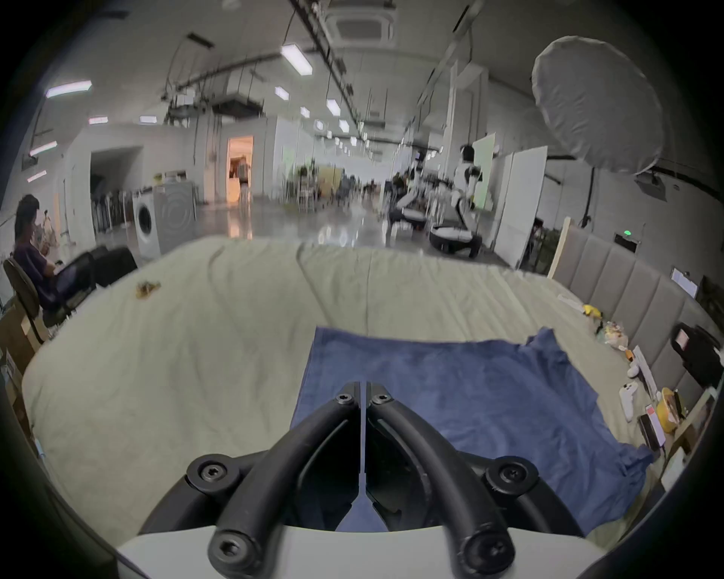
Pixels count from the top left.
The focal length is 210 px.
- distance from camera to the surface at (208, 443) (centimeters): 17.3
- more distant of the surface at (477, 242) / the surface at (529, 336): surface at (477, 242)
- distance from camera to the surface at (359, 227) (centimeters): 383.4
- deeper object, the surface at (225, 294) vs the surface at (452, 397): surface at (225, 294)
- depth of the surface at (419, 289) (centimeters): 61.5
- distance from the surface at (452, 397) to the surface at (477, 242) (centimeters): 283.3
